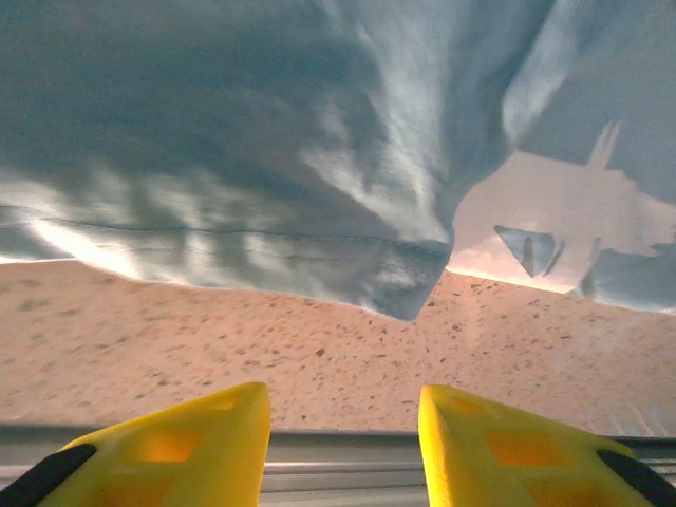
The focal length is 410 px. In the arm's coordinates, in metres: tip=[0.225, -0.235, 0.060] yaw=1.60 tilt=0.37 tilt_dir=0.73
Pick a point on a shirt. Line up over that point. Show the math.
Shirt: at (264, 158)
Going straight down, the gripper lands at: (315, 293)
Error right in the picture ≈ -0.009 m
Error up in the picture ≈ 0.039 m
Picture right, in the arm's axes = (cos(yaw), sin(yaw)) = (cos(1.60), sin(1.60)) = (-0.029, 1.000)
Picture up, in the arm's axes = (-sin(yaw), cos(yaw)) = (-1.000, -0.029)
Move = error right × picture right + error up × picture up = -0.009 × (-0.029, 1.000) + 0.039 × (-1.000, -0.029) = (-0.039, -0.010) m
New position = tip + move = (0.225, -0.235) + (-0.039, -0.010) = (0.186, -0.245) m
Length of the move = √((-0.039)² + (-0.010)²) = 0.040 m
Already lined up (within 0.02 m)? 0.040 ≥ 0.02, so no
